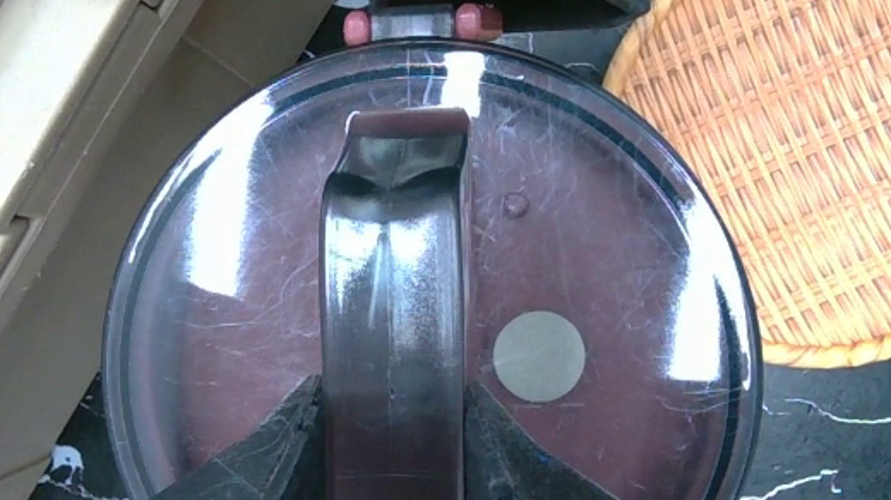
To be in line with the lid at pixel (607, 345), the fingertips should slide 2 inches right.
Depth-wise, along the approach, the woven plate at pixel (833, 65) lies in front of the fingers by 7 inches.
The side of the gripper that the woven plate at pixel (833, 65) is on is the right.
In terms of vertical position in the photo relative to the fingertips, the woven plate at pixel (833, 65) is further up.
